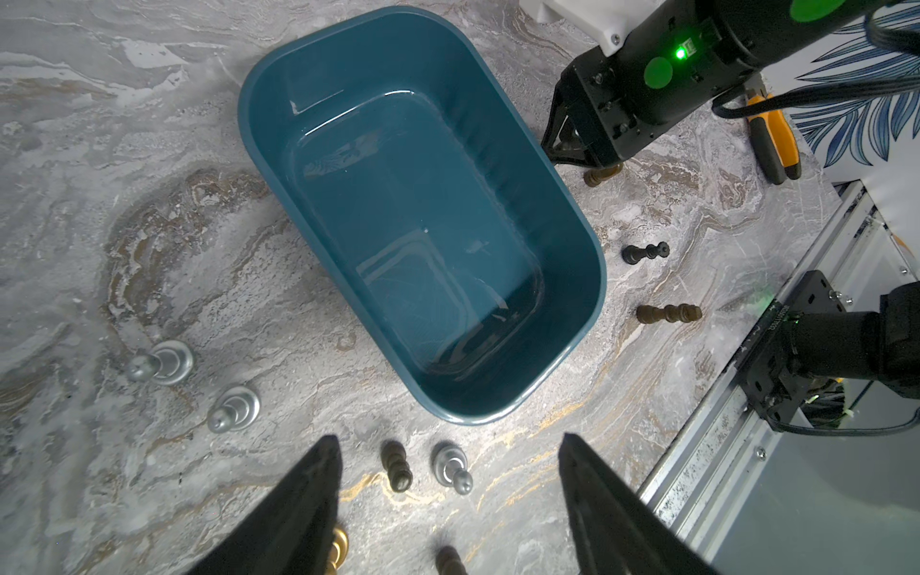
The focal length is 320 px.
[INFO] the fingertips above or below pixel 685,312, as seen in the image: below
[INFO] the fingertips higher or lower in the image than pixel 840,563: higher
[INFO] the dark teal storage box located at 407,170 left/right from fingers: left 0.037 m
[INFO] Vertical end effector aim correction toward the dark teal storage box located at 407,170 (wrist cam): up
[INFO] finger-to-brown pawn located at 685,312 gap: 0.261 m
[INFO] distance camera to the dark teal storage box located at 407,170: 0.259 m
